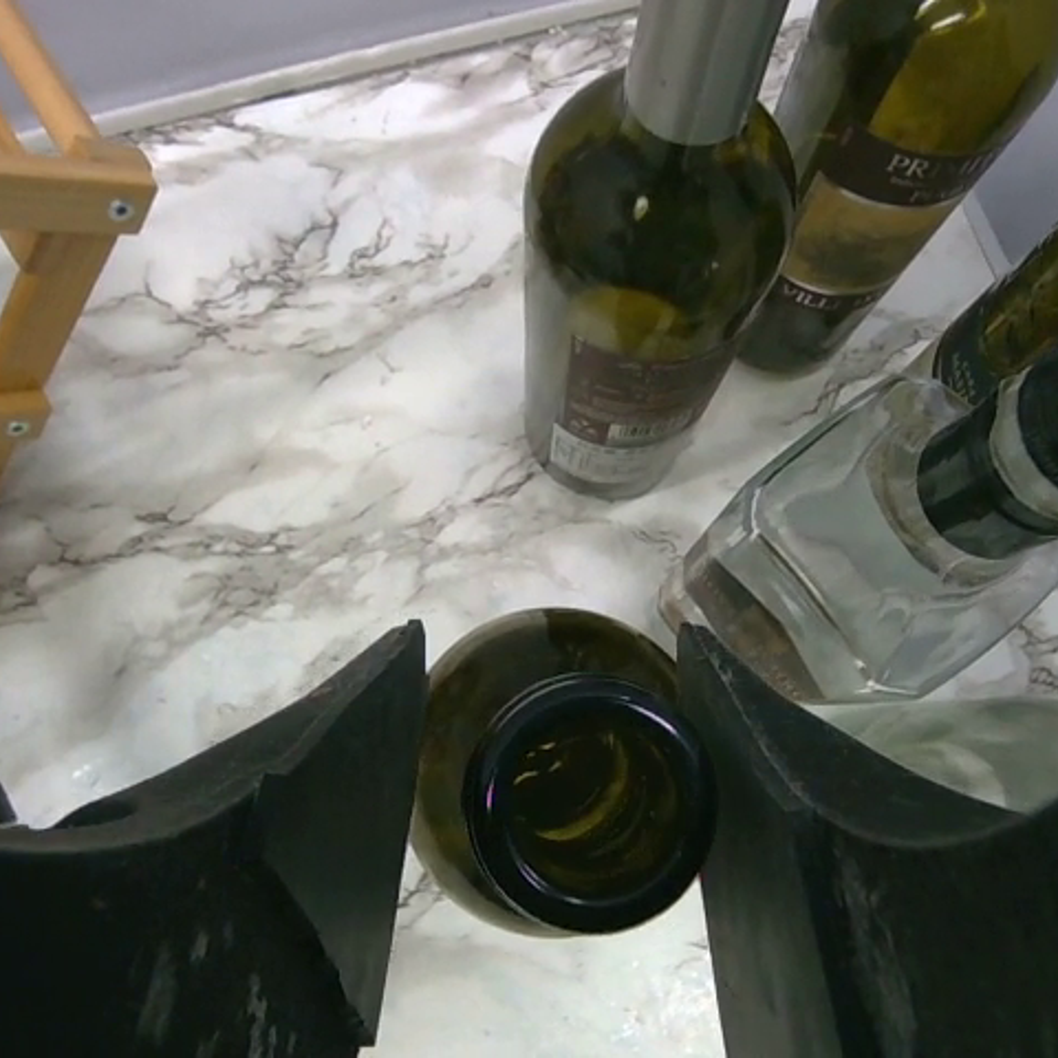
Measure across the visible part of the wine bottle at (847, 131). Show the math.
True size ≈ 6.7 cm
Edges: (788, 84), (948, 212)
Size in pixels = √((948 - 788)² + (212 - 84)²) = 205 px
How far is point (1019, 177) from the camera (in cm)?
46.4
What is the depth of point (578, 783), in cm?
11.8
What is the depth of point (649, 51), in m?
0.172
